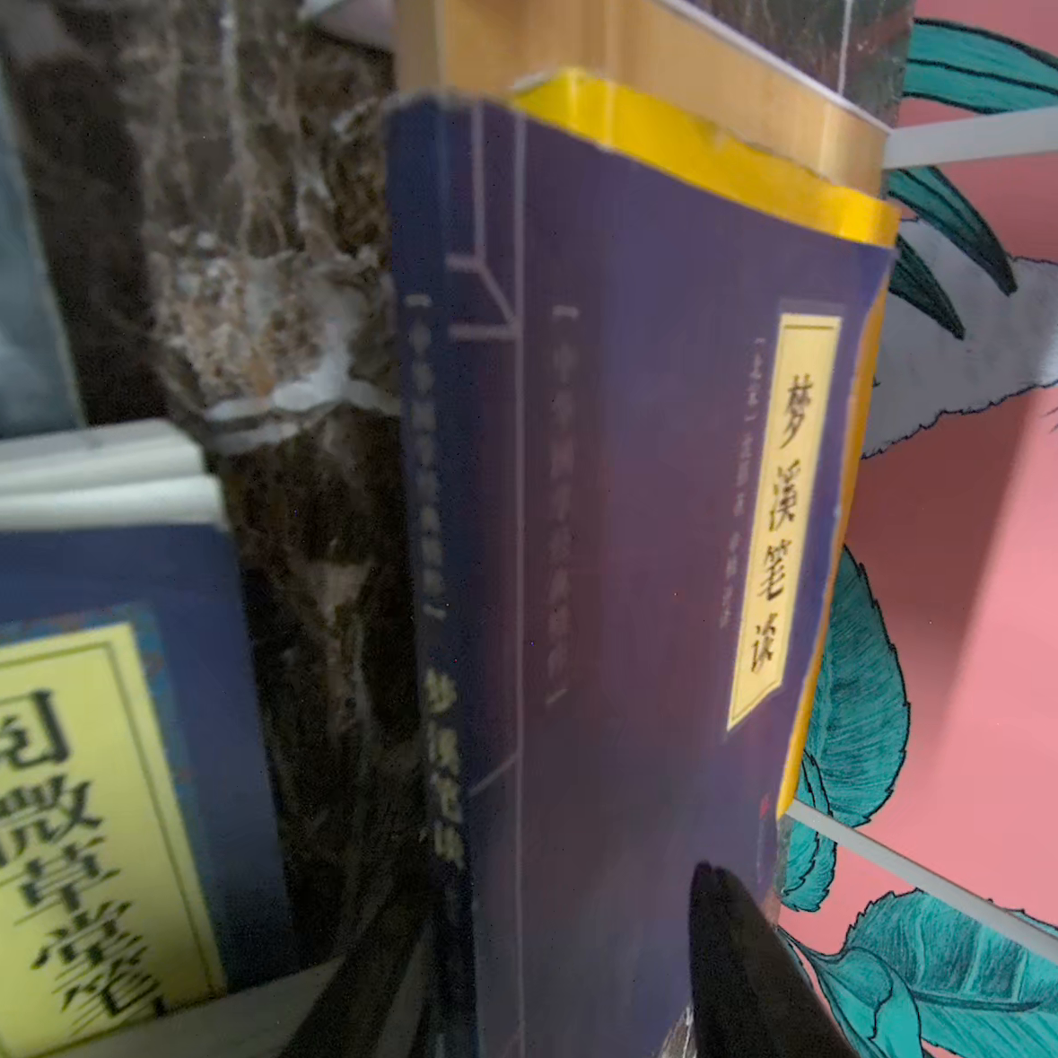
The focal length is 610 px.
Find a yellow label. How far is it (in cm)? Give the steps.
Position in the image: (808, 334)
Edges: (753, 709), (811, 314)
Size in the image = sqrt((811 - 753)^2 + (709 - 314)^2) = 399 px
True size ≈ 9.4 cm
Distance = focal length * true size / size in the image = 610 * 9.4 / 399 = 14.4 cm
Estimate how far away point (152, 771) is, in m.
0.082
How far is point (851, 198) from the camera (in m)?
0.154
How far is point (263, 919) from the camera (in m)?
0.110
